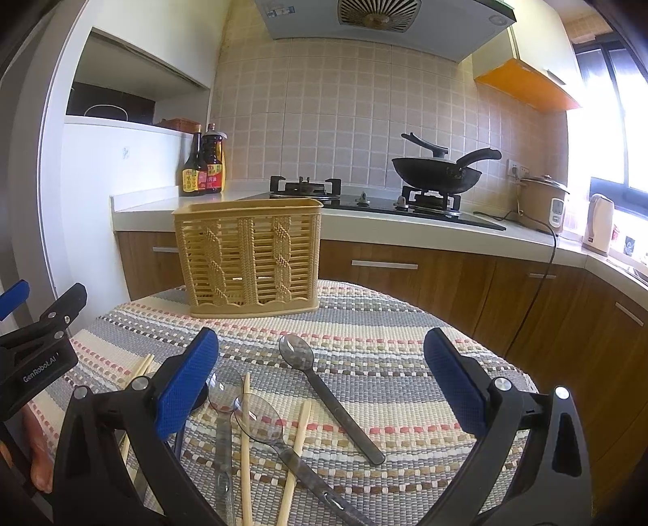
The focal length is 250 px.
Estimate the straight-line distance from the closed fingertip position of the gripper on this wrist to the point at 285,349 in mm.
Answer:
152

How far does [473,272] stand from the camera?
51.8 cm

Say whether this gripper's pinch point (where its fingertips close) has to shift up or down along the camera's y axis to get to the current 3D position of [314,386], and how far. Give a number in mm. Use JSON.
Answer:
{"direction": "down", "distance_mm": 80}

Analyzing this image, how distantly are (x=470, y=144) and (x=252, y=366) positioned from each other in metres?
1.227

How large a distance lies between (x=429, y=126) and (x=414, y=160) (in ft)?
1.501

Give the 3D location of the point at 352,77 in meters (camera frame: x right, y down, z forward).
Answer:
(0.132, -0.810, 0.857)

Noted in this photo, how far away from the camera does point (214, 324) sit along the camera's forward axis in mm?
301

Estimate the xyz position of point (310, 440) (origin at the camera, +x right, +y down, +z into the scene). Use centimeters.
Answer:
(-1.0, 14.0, 16.2)

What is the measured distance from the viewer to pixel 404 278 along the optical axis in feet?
1.737

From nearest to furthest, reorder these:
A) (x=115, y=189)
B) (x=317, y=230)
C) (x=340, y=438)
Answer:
(x=340, y=438), (x=317, y=230), (x=115, y=189)

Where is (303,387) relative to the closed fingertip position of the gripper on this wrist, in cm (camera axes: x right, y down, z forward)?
(-1.9, 8.2, 8.8)

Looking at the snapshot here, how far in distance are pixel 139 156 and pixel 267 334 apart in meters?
0.685

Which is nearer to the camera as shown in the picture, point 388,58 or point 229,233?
point 229,233

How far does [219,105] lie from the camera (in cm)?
90.4

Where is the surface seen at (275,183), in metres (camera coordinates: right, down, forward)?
(-0.152, -0.258, 0.770)

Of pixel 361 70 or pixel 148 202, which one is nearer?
pixel 148 202

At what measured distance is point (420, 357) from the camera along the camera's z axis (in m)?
0.255

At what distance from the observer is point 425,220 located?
52.1 centimetres

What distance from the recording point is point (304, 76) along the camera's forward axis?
863 mm

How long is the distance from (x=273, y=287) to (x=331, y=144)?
2.779ft

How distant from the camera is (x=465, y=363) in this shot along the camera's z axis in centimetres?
7.4

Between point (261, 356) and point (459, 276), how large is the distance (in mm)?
477

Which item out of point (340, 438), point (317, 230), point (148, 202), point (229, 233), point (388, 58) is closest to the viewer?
point (340, 438)

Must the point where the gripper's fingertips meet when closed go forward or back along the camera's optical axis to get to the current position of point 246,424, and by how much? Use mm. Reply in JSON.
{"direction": "forward", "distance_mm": 40}

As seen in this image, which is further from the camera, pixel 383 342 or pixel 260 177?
pixel 260 177

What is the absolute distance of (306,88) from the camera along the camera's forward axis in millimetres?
882

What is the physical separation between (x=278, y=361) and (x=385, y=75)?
1.155m
